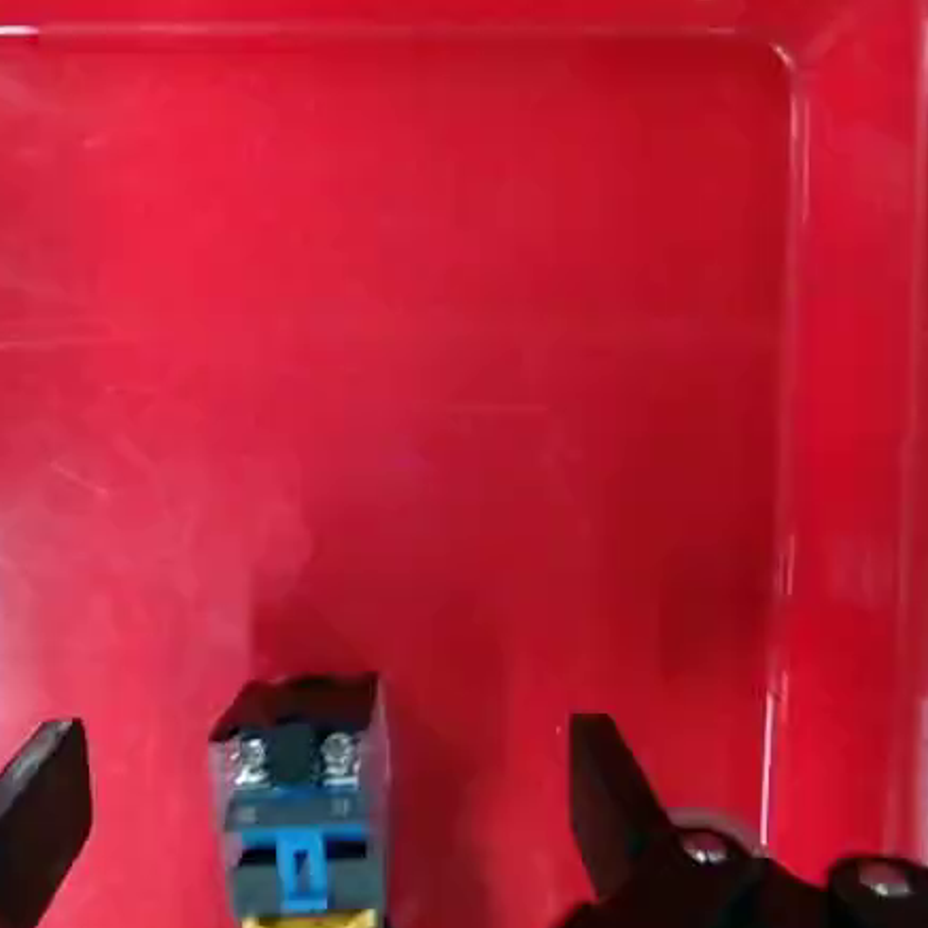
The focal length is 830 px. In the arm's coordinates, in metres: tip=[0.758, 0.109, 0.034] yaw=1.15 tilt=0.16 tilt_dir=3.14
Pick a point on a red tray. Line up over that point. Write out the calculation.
Red tray: at (478, 315)
Spot straight below the gripper: (335, 724)
Error right in the image ~ 0.029 m
Error up in the image ~ 0.082 m
Image right, in the arm's axes = (cos(yaw), sin(yaw)) = (cos(1.15), sin(1.15)) = (0.408, 0.913)
Image up, in the arm's axes = (-sin(yaw), cos(yaw)) = (-0.913, 0.408)
Move = error right * image right + error up * image up = 0.029 * (0.408, 0.913) + 0.082 * (-0.913, 0.408) = (-0.063, 0.060) m
New position = tip + move = (0.758, 0.109) + (-0.063, 0.060) = (0.695, 0.169) m
Distance to move = sqrt((-0.063)**2 + 0.060**2) = 0.087 m
Lined up before moving (within 0.02 m)? 0.087 >= 0.02, so no
